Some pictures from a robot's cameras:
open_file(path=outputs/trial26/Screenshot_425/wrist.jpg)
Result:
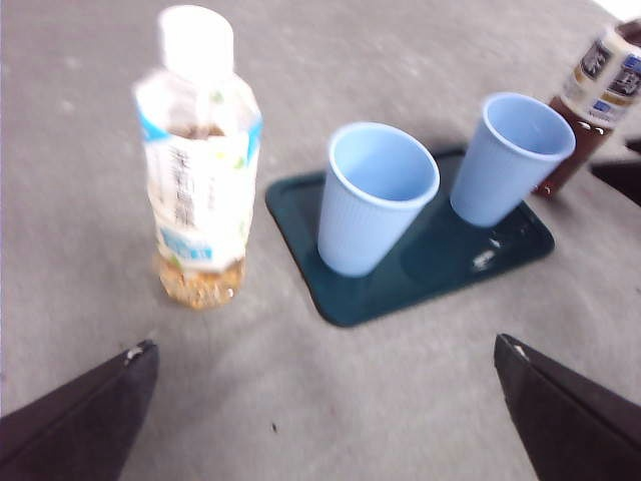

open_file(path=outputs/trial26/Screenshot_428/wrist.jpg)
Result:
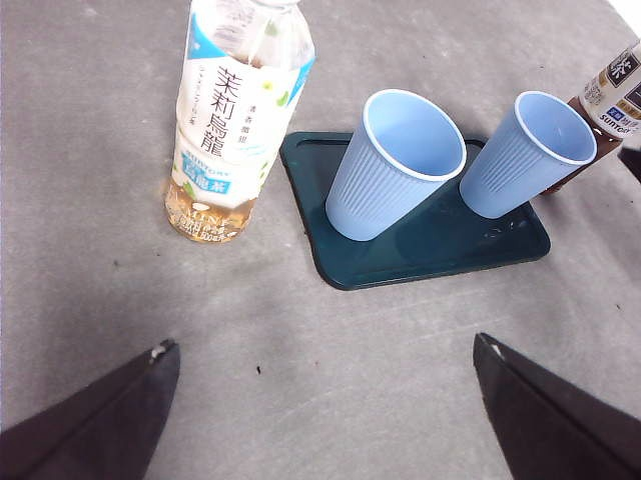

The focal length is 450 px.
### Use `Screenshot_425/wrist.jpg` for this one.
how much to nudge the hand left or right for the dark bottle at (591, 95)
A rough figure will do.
right 0.24 meters

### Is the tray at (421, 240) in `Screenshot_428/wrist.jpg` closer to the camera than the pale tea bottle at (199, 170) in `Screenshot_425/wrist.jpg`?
no

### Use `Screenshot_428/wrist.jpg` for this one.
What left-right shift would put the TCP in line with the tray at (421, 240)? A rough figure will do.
right 0.09 meters

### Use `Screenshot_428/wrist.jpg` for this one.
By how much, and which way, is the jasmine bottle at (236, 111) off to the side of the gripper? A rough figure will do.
left 0.05 meters

